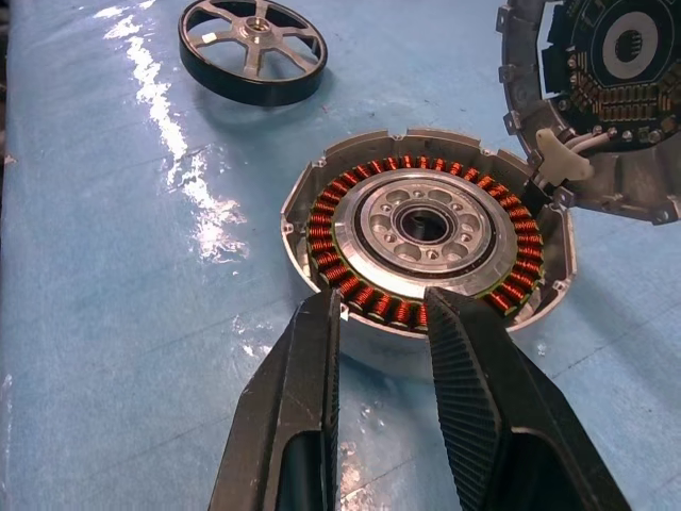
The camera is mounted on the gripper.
i need the depth for the point at 38,104
Answer in a sentence.
Answer: As far as I can tell, the point at 38,104 is 9.8 inches from the camera.
What's the range from the camera to the point at 472,209? Answer in a sentence.
Answer: Along the camera's viewing axis, the point at 472,209 is 5.8 inches out.
Please verify whether the lens is less than 3 inches from the point at 569,45. (Y/N)
Answer: N
Could you tell me how far apart the point at 228,339 and the point at 652,330 really are? Answer in a sentence.
Answer: The point at 228,339 and the point at 652,330 sit about 6.0 inches from each other.
Farther one, the point at 652,330 or the point at 677,435? Answer in a sentence.
Answer: Between the point at 677,435 and the point at 652,330, the one that lies farther from the camera is the point at 652,330.
Estimate the camera's range to the point at 400,262. Answer in a sentence.
Answer: Along the camera's viewing axis, the point at 400,262 is 5.2 inches out.
What's the camera's distance to the point at 228,339? Tell me briefly.
Answer: The scene depth at the point at 228,339 is 5.9 inches.
